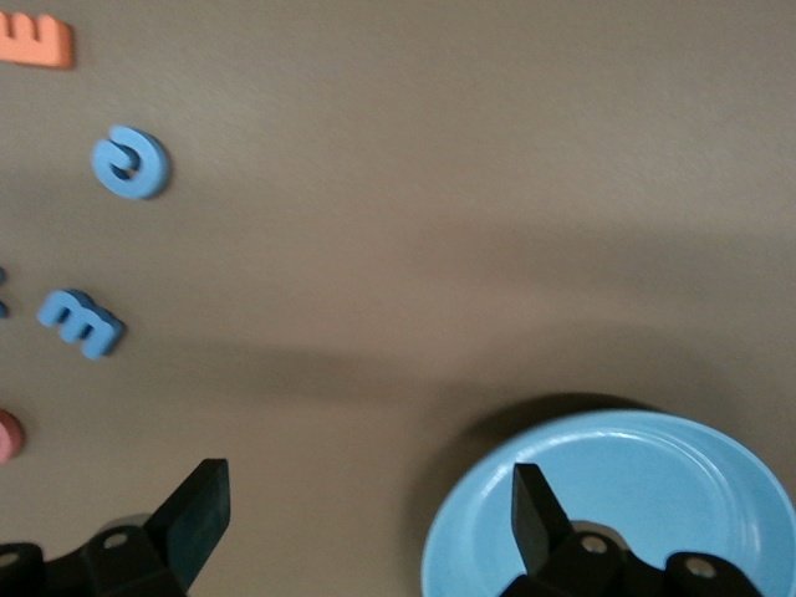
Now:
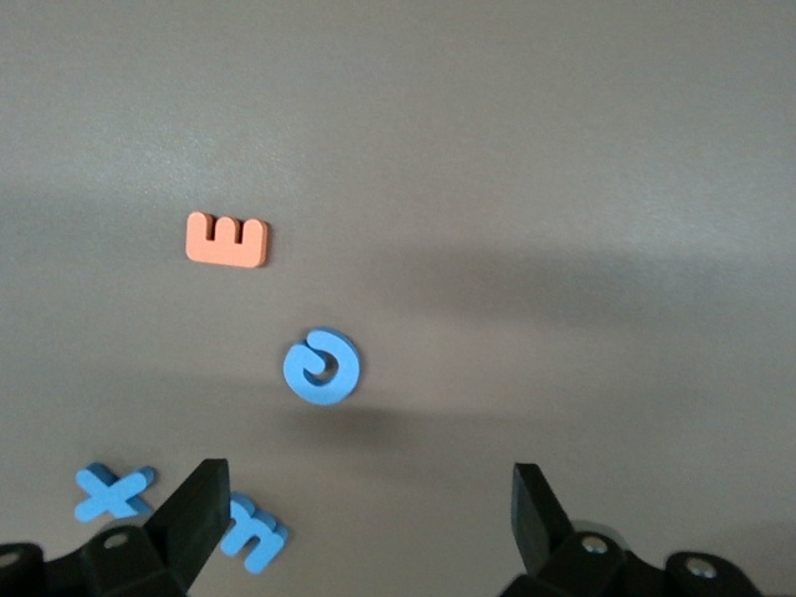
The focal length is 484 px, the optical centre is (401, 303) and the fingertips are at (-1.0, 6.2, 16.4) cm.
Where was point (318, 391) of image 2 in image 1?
[125, 185]
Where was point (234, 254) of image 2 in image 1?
[33, 51]
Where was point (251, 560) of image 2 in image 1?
[87, 346]
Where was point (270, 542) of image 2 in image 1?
[102, 331]
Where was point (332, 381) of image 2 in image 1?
[138, 176]
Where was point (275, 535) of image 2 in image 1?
[106, 324]
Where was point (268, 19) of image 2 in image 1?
out of view
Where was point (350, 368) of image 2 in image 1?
[154, 165]
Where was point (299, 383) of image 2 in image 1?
[106, 176]
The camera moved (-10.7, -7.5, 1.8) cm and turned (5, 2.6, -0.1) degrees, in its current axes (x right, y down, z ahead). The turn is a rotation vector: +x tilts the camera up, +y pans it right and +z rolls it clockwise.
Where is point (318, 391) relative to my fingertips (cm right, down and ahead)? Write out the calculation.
In image 1: (125, 185)
Lens distortion: small
With the camera's turn undone = (125, 185) rotated by (-5, -2.6, 0.1) degrees = (100, 226)
Disparity in x = 100 − 318 = -218 px
Pixels from centre = 100 − 401 = -301 px
Depth = (focal length × move right − pixels from centre × move ahead) / disparity = (484 × (-10.7) − (-301) × 1.8) / (-218) = (-5178.8 − (-541.8)) / (-218) = -4637 / (-218) = 21.3 cm
Right of the camera = (x − centre x) × depth / focal length = (318 − 401) × 21.3 / 484 = -3.7 cm
Down from the camera = (y − centre y) × depth / focal length = (391 − 303) × 21.3 / 484 = 3.9 cm
From the fingertips = (right, down, depth) − fingertips = (-3.7, 3.9, 21.3) − (-1.0, 6.2, 16.4) = (-2.7, -2.3, 4.9) cm
If I closed now, would that point be between the fingertips? no
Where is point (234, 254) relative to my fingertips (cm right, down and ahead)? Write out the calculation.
In image 1: (33, 51)
Lens distortion: small
With the camera's turn undone = (33, 51) rotated by (-5, -2.6, 0.1) degrees = (14, 94)
Disparity in x = 14 − 234 = -220 px
Pixels from centre = 14 − 401 = -387 px
Depth = (focal length × move right − pixels from centre × move ahead) / disparity = (484 × (-10.7) − (-387) × 1.8) / (-220) = (-5178.8 − (-696.6)) / (-220) = -4482.2 / (-220) = 20.4 cm
Right of the camera = (x − centre x) × depth / focal length = (234 − 401) × 20.4 / 484 = -7.0 cm
Down from the camera = (y − centre y) × depth / focal length = (254 − 303) × 20.4 / 484 = -2.1 cm
From the fingertips = (right, down, depth) − fingertips = (-7.0, -2.1, 20.4) − (-1.0, 6.2, 16.4) = (-6.0, -8.3, 4.0) cm
If I closed now, would that point be between the fingertips? no
